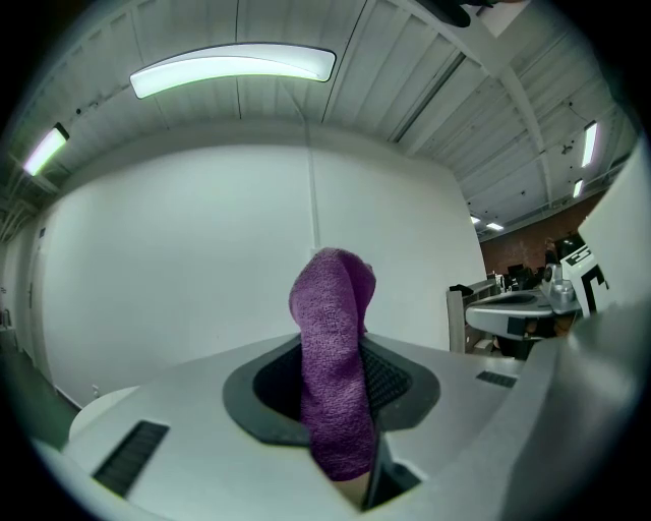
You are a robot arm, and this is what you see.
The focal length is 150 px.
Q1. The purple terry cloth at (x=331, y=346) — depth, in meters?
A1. 0.082 meters

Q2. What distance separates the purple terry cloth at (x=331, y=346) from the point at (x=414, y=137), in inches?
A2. 69.8 inches

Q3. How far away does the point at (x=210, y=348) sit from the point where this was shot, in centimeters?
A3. 53.4 centimeters

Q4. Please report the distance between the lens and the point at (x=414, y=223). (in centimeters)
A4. 104.9 centimeters

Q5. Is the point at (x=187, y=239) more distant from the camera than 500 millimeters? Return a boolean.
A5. True

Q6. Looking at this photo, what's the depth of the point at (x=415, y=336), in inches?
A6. 33.1 inches

